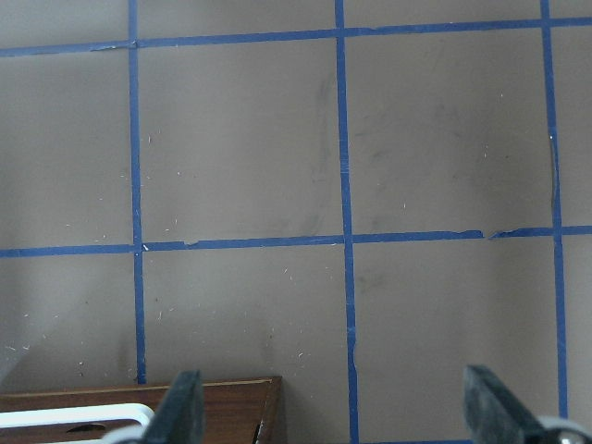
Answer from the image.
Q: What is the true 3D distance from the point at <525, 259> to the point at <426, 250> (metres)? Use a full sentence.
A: From the point at <525, 259> to the point at <426, 250> it is 0.113 m.
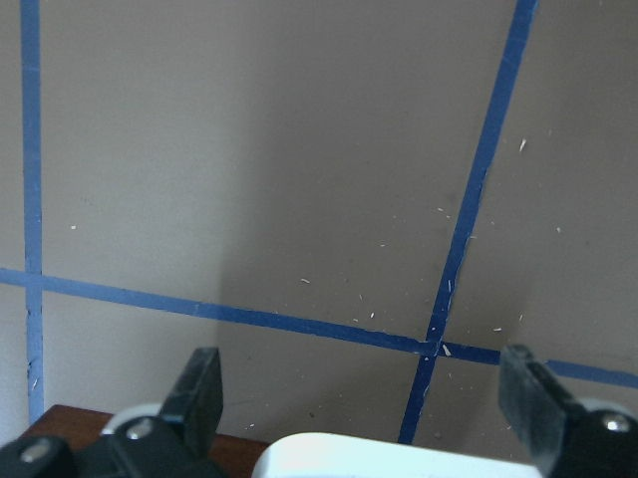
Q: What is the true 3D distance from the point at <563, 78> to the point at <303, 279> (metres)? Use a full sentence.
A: From the point at <563, 78> to the point at <303, 279> it is 0.172 m.
